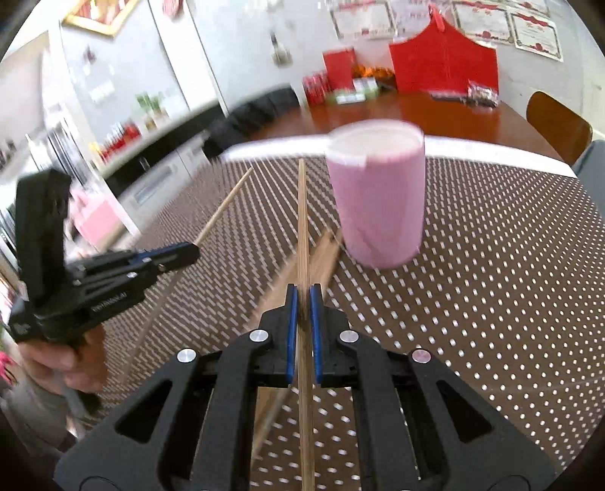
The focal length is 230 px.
Operator: The point at (452, 218) — depth?
Robot: 22.0 centimeters
Operator: The point at (276, 127) — depth?
Robot: 65.9 centimeters
Operator: The point at (412, 105) — depth?
Robot: 55.1 centimeters
Operator: The point at (352, 321) — depth?
Robot: 17.6 centimeters
Operator: The point at (207, 366) — depth?
Robot: 6.8 centimeters
Operator: The point at (294, 244) — depth?
Robot: 26.2 centimeters
Operator: Find the distance between the point at (276, 127) and the point at (207, 366).
Robot: 70.0 centimeters
Operator: Estimate the distance from the camera to the point at (485, 280).
Robot: 15.7 centimeters
